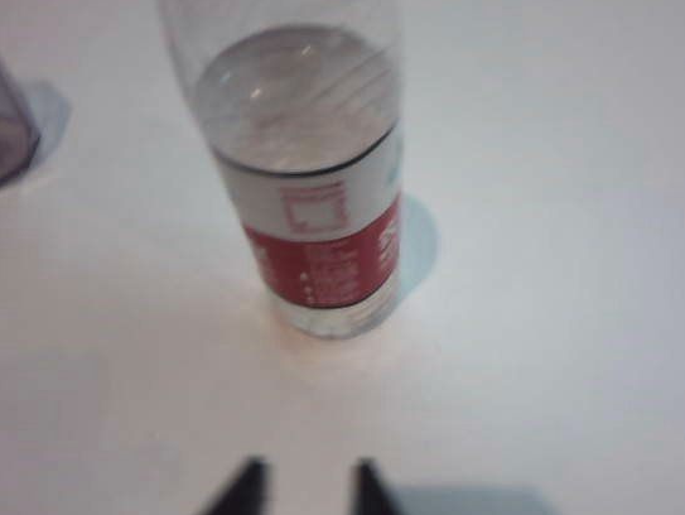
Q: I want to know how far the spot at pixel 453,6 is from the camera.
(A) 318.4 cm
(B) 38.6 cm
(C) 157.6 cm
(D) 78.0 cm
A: (B) 38.6 cm
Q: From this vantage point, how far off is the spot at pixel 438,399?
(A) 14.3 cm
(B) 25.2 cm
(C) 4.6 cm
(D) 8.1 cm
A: (B) 25.2 cm
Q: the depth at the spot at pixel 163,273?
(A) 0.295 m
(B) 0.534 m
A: (A) 0.295 m
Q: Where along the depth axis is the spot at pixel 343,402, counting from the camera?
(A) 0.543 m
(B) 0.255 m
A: (B) 0.255 m
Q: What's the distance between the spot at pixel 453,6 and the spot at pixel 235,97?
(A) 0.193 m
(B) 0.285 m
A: (B) 0.285 m
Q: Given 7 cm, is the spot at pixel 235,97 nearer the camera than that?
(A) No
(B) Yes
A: (A) No
